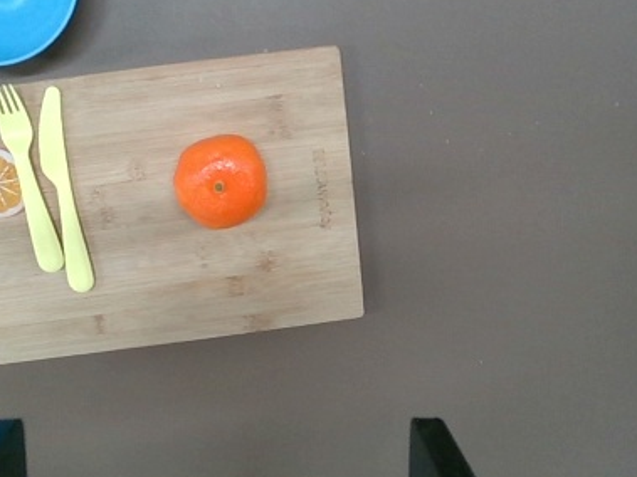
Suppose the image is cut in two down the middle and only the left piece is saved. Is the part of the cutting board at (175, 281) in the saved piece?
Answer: yes
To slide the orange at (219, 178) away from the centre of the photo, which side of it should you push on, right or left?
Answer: right
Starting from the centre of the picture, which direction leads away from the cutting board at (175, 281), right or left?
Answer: right
